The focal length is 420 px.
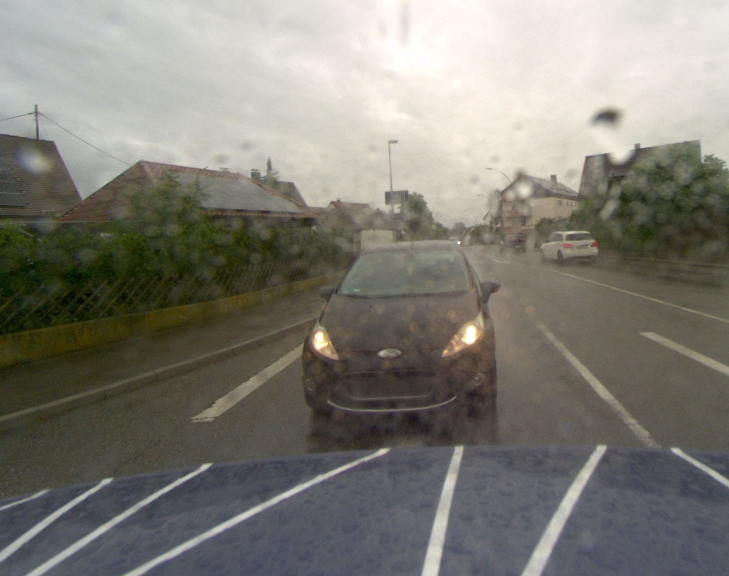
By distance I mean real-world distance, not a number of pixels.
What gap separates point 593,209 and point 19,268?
26344 millimetres

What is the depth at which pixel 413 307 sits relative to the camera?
419cm

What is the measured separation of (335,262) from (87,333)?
8069mm

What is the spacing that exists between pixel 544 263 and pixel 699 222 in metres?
7.76

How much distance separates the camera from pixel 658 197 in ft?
60.0

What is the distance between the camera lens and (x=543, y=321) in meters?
7.25

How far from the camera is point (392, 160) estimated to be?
27635mm

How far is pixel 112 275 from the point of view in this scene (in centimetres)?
760

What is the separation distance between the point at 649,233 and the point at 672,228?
4.17 ft

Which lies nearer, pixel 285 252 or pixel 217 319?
pixel 217 319

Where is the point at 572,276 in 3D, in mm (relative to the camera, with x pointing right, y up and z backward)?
(7417, 344, -13804)

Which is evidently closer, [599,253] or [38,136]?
[599,253]

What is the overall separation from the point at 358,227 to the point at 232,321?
29.8 m

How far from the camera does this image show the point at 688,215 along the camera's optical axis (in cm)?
1732

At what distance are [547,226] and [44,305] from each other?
36669mm

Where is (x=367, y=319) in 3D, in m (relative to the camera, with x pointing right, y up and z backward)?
(0.08, -0.28, -3.96)

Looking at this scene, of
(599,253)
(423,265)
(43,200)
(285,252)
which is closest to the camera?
(423,265)

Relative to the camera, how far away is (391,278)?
18.0 feet

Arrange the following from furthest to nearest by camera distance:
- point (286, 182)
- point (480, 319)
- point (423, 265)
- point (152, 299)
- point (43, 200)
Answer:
point (286, 182)
point (43, 200)
point (152, 299)
point (423, 265)
point (480, 319)

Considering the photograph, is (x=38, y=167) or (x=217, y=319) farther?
(x=38, y=167)

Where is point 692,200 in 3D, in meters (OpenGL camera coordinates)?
(15.80, 4.07, -17.07)

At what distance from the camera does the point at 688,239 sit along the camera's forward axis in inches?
691

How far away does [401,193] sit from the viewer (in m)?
27.9
